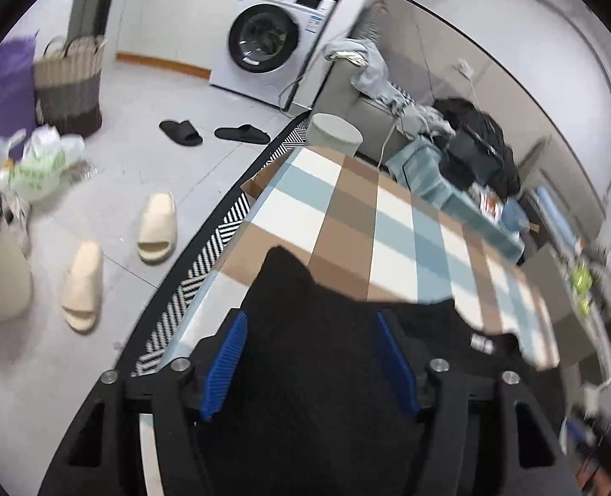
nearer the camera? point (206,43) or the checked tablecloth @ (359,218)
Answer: In the depth comparison of point (206,43) and the checked tablecloth @ (359,218), the closer one is the checked tablecloth @ (359,218).
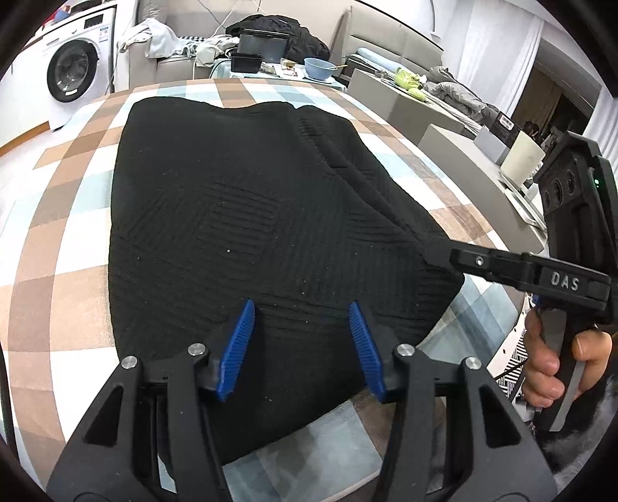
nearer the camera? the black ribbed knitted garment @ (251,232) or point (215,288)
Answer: In the depth comparison of the black ribbed knitted garment @ (251,232) and point (215,288), the closer one is point (215,288).
